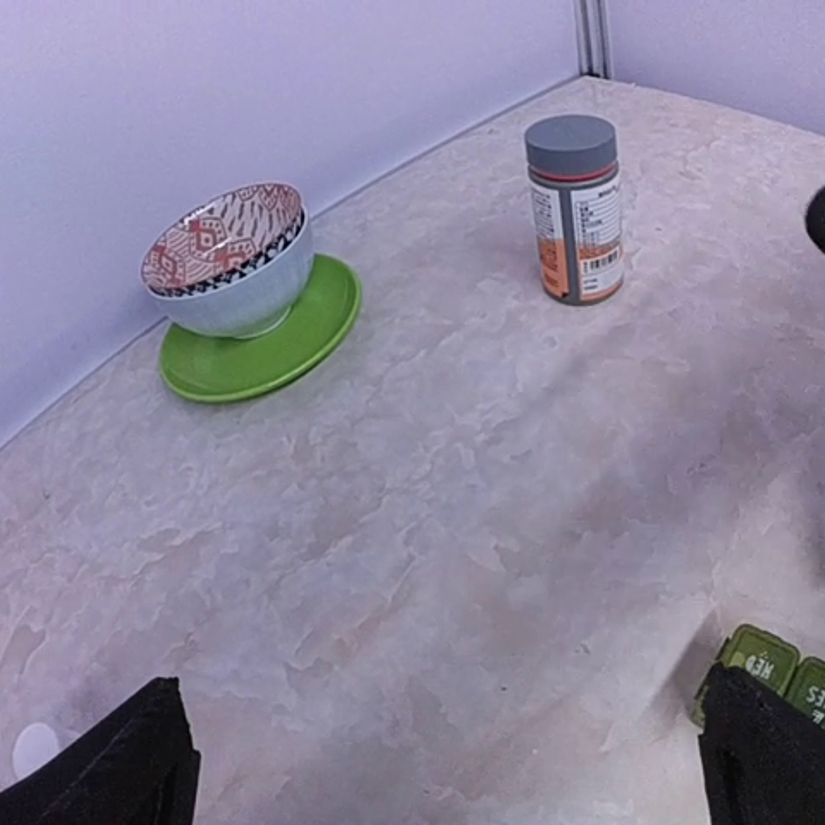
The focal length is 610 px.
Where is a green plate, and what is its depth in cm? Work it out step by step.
Position in the image: (213, 370)
Opposite edges: (167, 384), (359, 292)
Span in the image = sqrt((359 - 167)**2 + (384 - 292)**2) = 213 px
Physical span ~ 14.2 cm
Depth = focal length * physical span / span in the image = 610 * 14.2 / 213 = 40.7 cm
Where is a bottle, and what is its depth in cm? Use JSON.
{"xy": [571, 146], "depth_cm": 29.6}
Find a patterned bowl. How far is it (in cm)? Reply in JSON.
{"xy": [227, 236], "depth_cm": 42.2}
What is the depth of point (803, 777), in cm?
6.0
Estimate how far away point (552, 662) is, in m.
0.23
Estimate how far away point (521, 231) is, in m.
0.44
